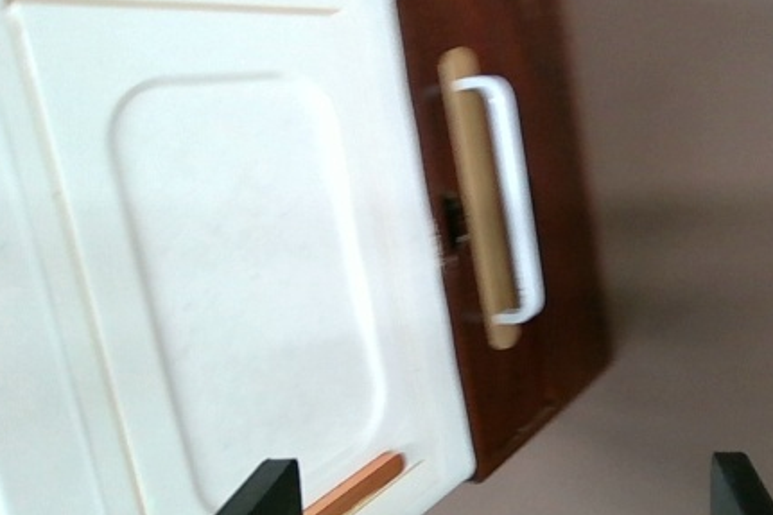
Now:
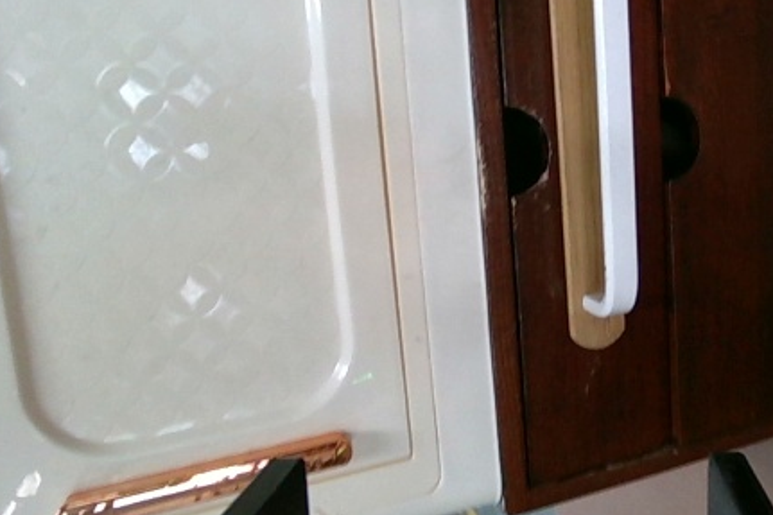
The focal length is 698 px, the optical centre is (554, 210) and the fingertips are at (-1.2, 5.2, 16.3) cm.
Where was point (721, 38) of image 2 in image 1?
[532, 128]
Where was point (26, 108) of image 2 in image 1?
[168, 249]
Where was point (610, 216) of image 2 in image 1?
[524, 253]
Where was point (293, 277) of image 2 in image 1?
[342, 344]
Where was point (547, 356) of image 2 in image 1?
[481, 361]
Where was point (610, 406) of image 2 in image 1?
[514, 387]
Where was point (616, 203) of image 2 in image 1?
[524, 245]
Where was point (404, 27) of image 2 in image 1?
[385, 147]
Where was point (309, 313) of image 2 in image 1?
[353, 368]
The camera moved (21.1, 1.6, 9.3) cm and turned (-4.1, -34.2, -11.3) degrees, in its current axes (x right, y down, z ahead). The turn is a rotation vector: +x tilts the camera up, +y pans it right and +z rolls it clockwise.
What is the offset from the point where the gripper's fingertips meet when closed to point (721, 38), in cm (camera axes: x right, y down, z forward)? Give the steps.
Same point in image 1: (532, 128)
Lens distortion: small
With the camera's turn undone = (532, 128) rotated by (4.1, 34.2, 11.3) degrees = (1025, 99)
Shift in x = 1025 − 721 = 304 px
Pixels from centre = 1025 − 554 = 471 px
Depth = (focal length × move right − pixels from centre × move ahead) / shift = (698 × 21.1 − 471 × 9.3) / 304 = (14727.8 − 4380.3) / 304 = 10347.5 / 304 = 34.0 cm
Right of the camera = (x − centre x) × depth / focal length = (721 − 554) × 34.0 / 698 = 8.1 cm
Down from the camera = (y − centre y) × depth / focal length = (38 − 210) × 34.0 / 698 = -8.4 cm
From the fingertips = (right, down, depth) − fingertips = (8.1, -8.4, 34.0) − (-1.2, 5.2, 16.3) = (9.3, -13.6, 17.7) cm
Between the fingers? no
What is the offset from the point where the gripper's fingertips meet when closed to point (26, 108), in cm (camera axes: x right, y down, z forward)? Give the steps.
Same point in image 1: (168, 249)
Lens distortion: small
With the camera's turn undone = (168, 249) rotated by (4.1, 34.2, 11.3) degrees = (620, 168)
Shift in x = 620 − 26 = 594 px
Pixels from centre = 620 − 554 = 66 px
Depth = (focal length × move right − pixels from centre × move ahead) / shift = (698 × 21.1 − 66 × 9.3) / 594 = (14727.8 − 613.8) / 594 = 14114 / 594 = 23.8 cm
Right of the camera ≈ -18.2 cm
Down from the camera ≈ -3.5 cm
From the fingertips = (right, down, depth) − fingertips = (-18.2, -3.5, 23.8) − (-1.2, 5.2, 16.3) = (-17.0, -8.7, 7.5) cm
Between the fingers? no
